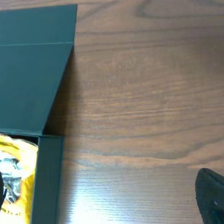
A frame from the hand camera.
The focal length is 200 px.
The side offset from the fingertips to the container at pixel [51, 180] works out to 68 millimetres to the left.
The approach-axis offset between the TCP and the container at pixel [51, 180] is 158 millimetres.
